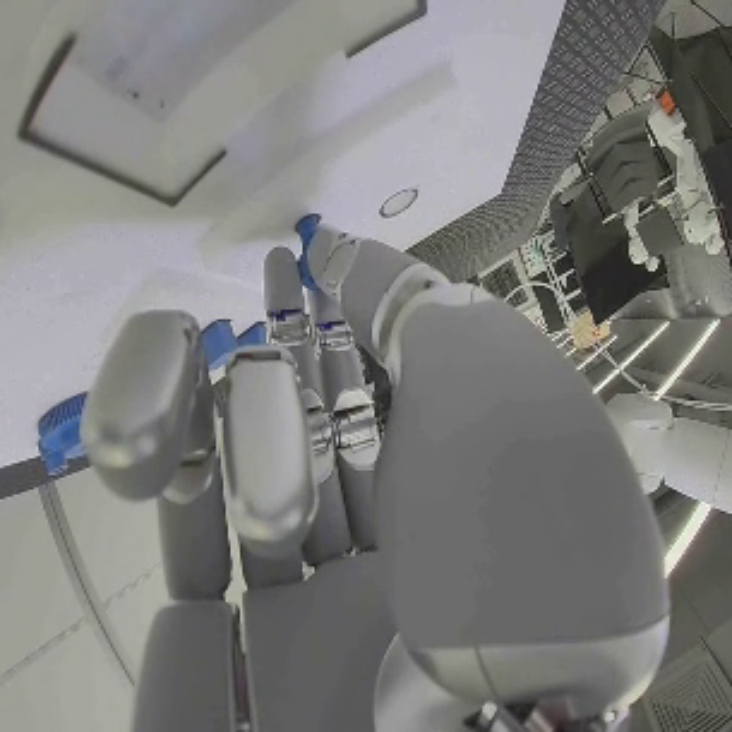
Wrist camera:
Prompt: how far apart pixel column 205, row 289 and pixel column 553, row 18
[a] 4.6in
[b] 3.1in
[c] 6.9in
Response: c

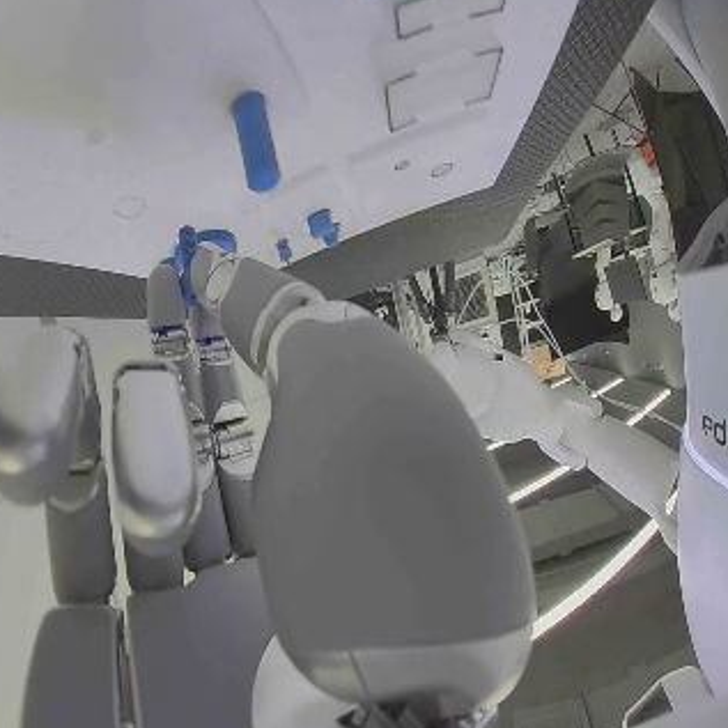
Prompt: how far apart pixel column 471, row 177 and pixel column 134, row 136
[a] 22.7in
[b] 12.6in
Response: b

